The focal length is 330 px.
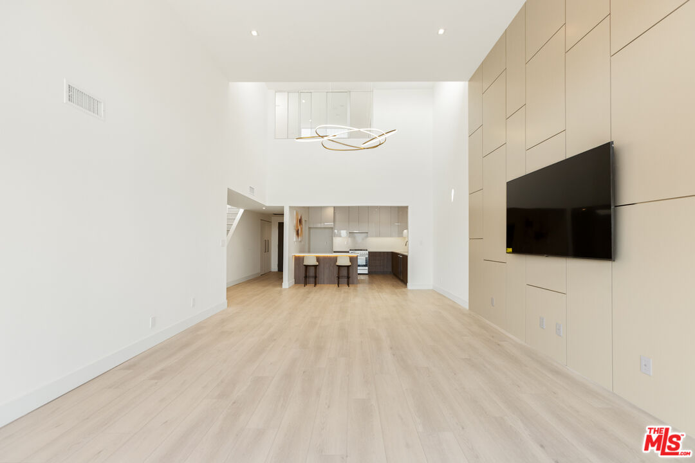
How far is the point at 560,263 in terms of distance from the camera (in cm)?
316

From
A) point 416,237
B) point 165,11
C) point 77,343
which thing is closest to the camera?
point 77,343

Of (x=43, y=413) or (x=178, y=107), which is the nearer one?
(x=43, y=413)

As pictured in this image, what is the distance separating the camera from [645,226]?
225 cm

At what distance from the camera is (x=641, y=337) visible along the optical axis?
2262mm

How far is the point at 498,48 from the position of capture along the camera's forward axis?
4586mm

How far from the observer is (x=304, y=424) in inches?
83.7

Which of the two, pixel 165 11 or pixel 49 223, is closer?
pixel 49 223

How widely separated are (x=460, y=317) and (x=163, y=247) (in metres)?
4.33

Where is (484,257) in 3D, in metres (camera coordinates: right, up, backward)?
(2.10, -0.40, -5.12)

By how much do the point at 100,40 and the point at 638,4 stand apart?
4.23m

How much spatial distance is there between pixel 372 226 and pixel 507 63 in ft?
27.9

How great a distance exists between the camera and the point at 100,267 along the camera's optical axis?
9.51ft

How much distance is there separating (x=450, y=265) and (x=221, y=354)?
506cm

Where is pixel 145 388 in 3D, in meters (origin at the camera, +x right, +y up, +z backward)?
(-1.62, -1.25, -2.66)

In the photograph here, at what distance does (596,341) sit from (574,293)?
43 centimetres

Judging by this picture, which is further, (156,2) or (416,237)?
(416,237)

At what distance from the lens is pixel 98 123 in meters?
2.90

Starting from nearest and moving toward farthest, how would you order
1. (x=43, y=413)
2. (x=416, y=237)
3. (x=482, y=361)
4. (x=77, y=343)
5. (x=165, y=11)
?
(x=43, y=413) → (x=77, y=343) → (x=482, y=361) → (x=165, y=11) → (x=416, y=237)

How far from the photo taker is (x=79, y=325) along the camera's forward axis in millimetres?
2666

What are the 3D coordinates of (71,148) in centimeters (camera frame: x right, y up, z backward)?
(-215, 64, -259)

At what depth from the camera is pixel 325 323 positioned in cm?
487

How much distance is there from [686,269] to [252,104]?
7.58 meters
